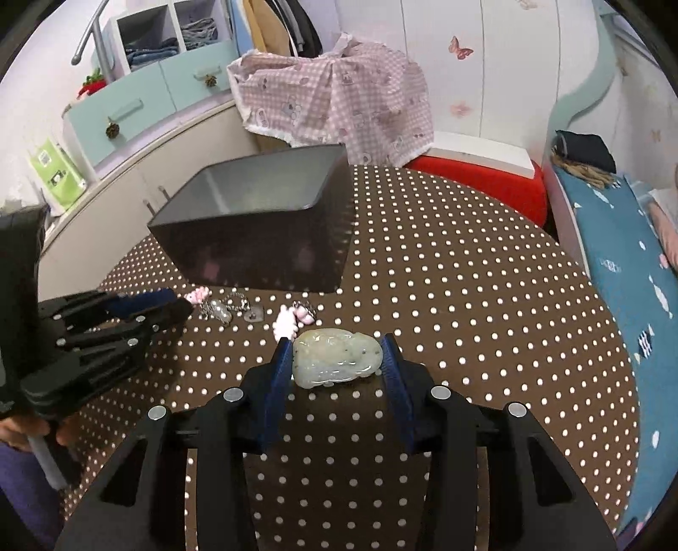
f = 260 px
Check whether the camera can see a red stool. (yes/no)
yes
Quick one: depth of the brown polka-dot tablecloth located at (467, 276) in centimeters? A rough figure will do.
17
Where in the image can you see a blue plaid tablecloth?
not in the image
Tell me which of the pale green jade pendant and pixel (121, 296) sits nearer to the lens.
pale green jade pendant
